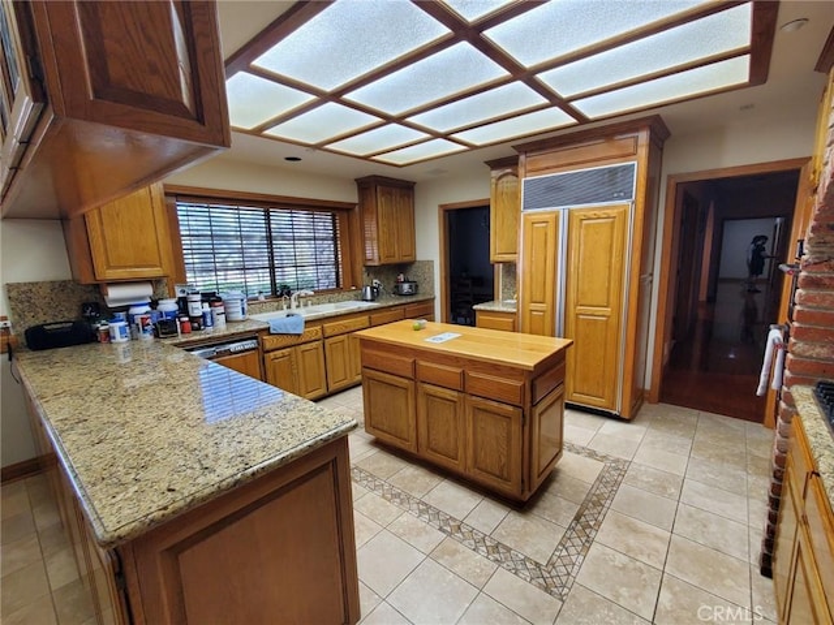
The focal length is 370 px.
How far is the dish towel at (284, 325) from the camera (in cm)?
330.5
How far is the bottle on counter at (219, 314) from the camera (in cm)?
318.2
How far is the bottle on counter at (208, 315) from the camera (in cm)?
308.2
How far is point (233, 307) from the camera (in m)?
3.383
